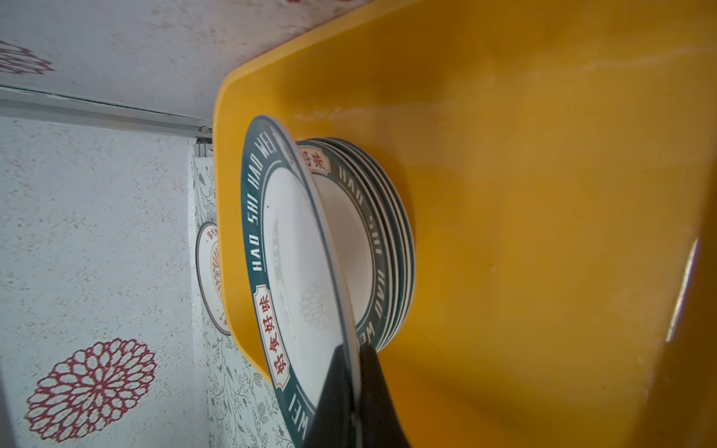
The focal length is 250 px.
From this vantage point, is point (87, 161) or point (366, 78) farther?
point (87, 161)

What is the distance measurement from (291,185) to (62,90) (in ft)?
1.476

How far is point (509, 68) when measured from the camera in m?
0.136

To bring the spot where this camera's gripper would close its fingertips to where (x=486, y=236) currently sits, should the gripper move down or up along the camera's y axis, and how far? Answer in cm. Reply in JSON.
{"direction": "up", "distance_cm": 3.9}

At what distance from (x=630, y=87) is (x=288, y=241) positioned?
0.624ft

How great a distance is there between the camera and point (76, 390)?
0.451 m

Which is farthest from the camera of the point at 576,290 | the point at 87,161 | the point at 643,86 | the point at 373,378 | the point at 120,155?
the point at 120,155

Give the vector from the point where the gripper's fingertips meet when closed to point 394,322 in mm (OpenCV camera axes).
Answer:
(27, 15, 74)

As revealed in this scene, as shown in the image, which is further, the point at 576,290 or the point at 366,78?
the point at 366,78

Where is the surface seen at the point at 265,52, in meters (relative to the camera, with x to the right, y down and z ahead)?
(-0.067, -0.113, 0.183)

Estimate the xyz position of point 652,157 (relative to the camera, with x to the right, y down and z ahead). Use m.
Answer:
(0.131, -0.025, 0.111)

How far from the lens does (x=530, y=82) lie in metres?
0.133

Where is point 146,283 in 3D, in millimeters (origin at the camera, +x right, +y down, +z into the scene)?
(-424, 124, 505)

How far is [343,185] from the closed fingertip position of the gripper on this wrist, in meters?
0.100

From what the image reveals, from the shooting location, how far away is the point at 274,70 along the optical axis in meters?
0.181

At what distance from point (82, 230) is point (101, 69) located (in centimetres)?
31.8

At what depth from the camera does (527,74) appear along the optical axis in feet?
0.436

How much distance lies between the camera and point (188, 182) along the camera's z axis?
532 mm

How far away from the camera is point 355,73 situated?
0.177 meters

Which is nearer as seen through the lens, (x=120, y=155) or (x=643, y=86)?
(x=643, y=86)

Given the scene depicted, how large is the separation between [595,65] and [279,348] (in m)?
0.247

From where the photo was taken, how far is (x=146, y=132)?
17.90 inches

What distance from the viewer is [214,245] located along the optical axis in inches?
17.52

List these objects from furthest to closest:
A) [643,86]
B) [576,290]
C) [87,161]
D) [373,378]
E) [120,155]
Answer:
[120,155], [87,161], [576,290], [643,86], [373,378]

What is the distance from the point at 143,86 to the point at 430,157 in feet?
1.143

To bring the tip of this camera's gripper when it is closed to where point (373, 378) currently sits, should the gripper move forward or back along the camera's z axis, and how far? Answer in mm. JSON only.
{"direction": "back", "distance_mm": 20}
